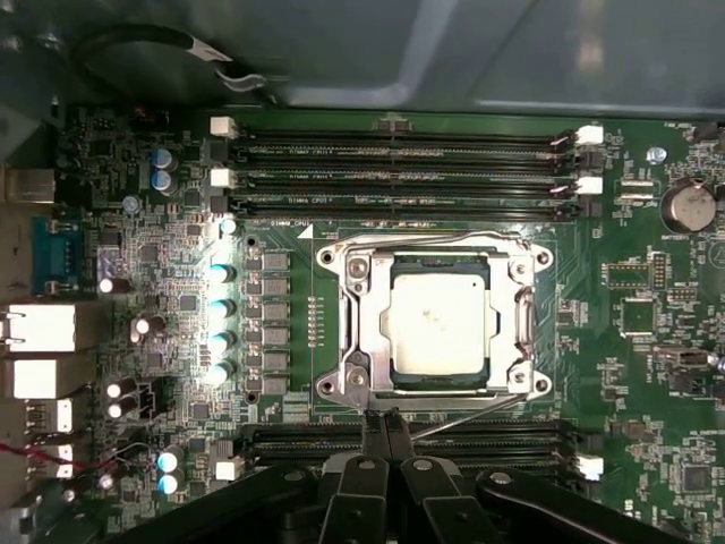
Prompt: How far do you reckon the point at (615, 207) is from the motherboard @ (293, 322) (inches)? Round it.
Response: 6 in

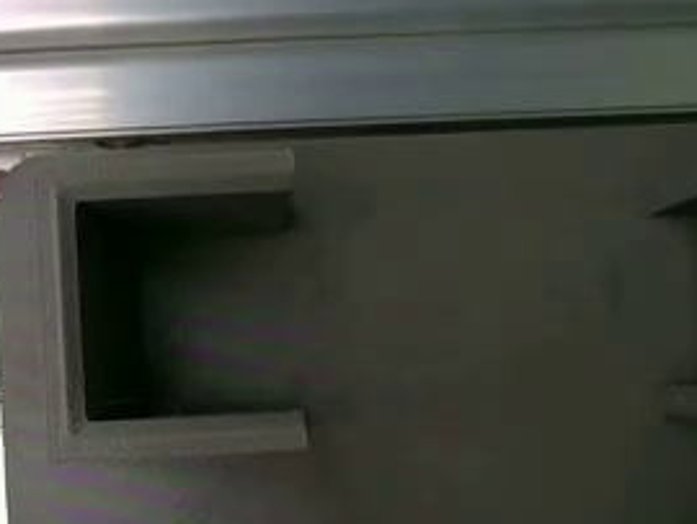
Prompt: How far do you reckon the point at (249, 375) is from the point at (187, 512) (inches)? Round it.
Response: 1 in

